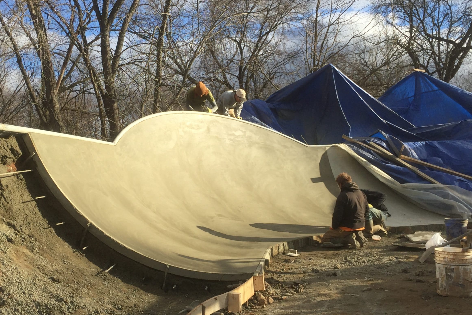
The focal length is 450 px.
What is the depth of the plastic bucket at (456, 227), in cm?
614.1
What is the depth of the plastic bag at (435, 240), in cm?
572.7
